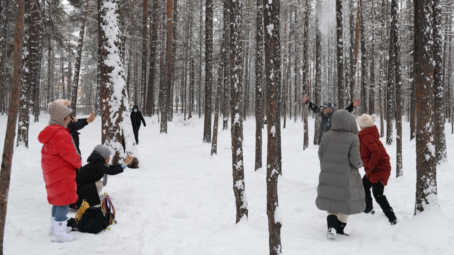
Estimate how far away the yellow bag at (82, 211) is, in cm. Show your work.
Opposite edges: (87, 202), (76, 221)
Physical span ≈ 33.2 cm
Apparent span = √((87 - 76)² + (221 - 202)²) = 22 px
Focal length ≈ 260 px
Distance = focal length × physical span / apparent span = 260 × 33.2 / 22 = 392.4 cm
